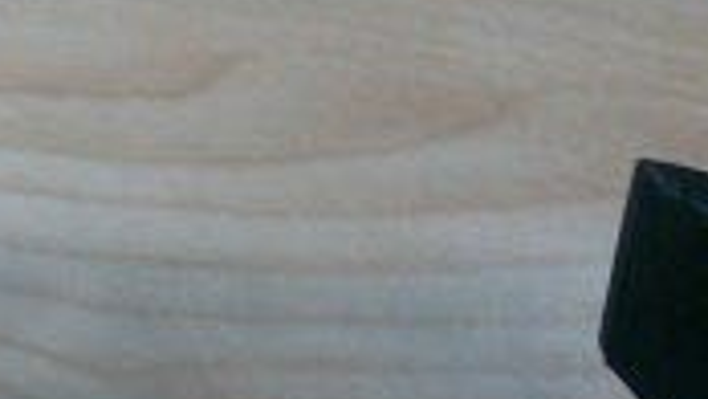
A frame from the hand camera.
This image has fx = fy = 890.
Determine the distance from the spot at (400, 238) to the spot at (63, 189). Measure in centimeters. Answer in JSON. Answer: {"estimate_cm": 5.6}
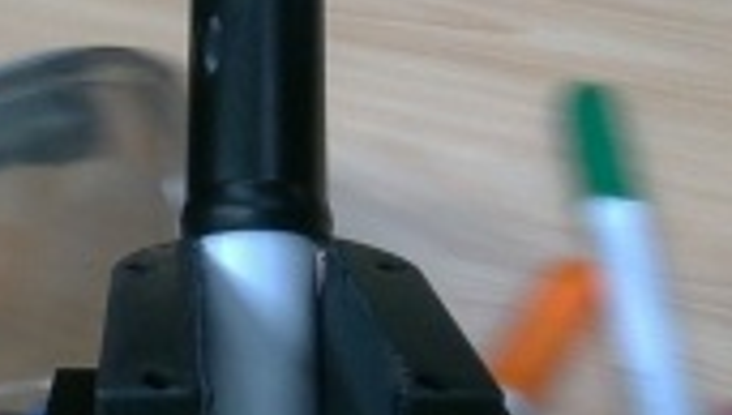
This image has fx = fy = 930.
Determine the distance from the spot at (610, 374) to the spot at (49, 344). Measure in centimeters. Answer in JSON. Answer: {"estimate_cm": 18.4}
